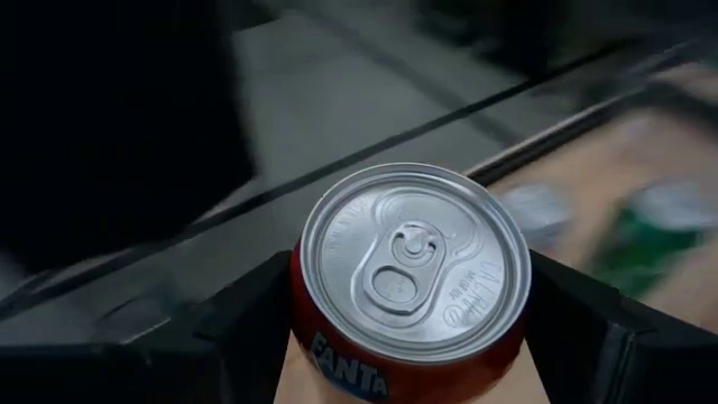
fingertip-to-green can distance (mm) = 282
